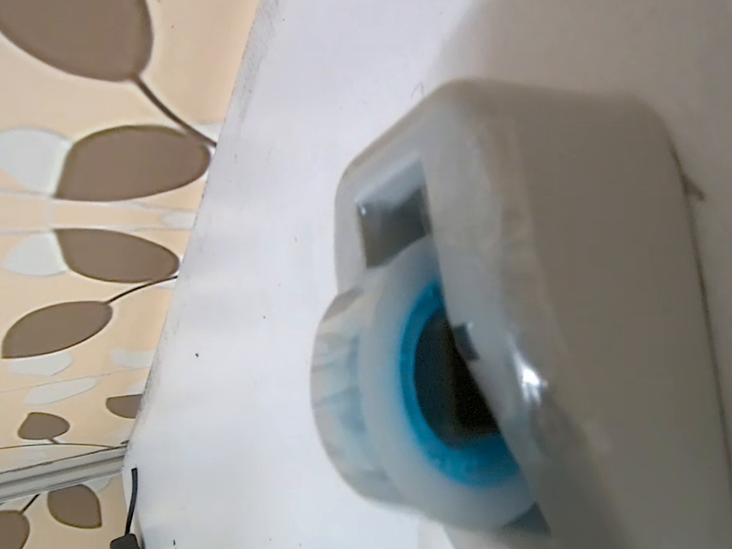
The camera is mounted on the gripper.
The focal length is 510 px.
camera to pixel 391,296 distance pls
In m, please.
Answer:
~0.084 meters
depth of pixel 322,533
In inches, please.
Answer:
~9.2 inches
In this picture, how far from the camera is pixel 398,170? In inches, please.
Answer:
~3.7 inches
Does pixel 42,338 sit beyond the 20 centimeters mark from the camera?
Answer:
yes
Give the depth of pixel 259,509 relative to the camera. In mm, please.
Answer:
~300 millimeters
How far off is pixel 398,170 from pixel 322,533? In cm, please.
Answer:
~19.3 centimeters
